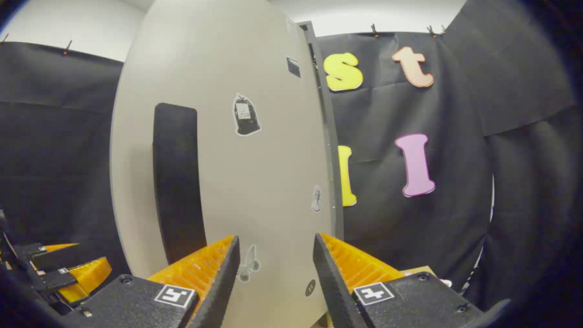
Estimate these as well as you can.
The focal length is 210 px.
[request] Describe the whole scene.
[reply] A large pale door-like panel with a long dark strip and a few small stickers fills the middle of the view. Dark fabric hangs behind it, with colourful letter shapes on the right. Black and orange gripper parts reach in from the bottom.
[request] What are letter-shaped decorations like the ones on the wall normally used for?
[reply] Spelling words or decorating
[request] By what amount is the point @ column 243, row 190 deeper than the spot at column 327, row 281 (centimeters)?
[reply] About 11.0 cm
[request] Between the spot at column 224, row 104 and the spot at column 373, row 59, what's closest to the camera?
[reply] The spot at column 224, row 104
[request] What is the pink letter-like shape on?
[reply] It is on the dark fabric hanging at the right.
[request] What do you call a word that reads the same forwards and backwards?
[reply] It is called a palindrome.
